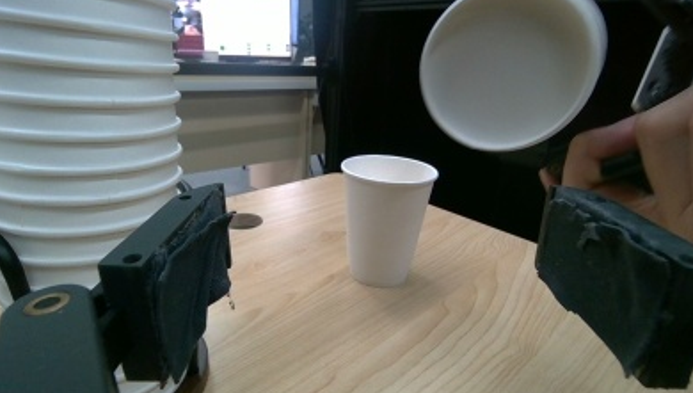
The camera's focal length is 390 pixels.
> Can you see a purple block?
no
> Point to a lit screen, then give the depth in centimetres.
(244, 20), 195.9 cm
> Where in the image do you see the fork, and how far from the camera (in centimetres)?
I don't see any fork in this image.
